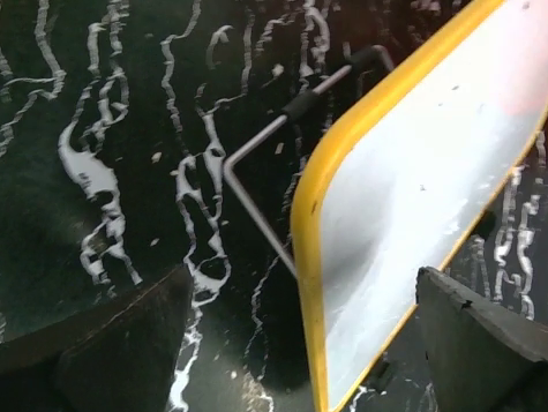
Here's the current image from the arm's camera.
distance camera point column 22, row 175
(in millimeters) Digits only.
197

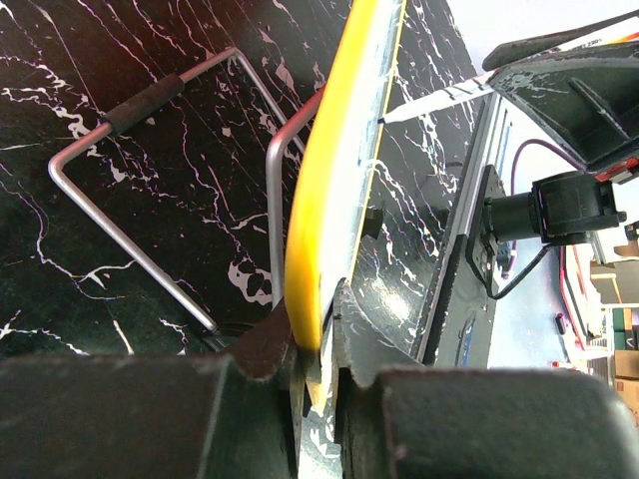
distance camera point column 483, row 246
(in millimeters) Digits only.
509

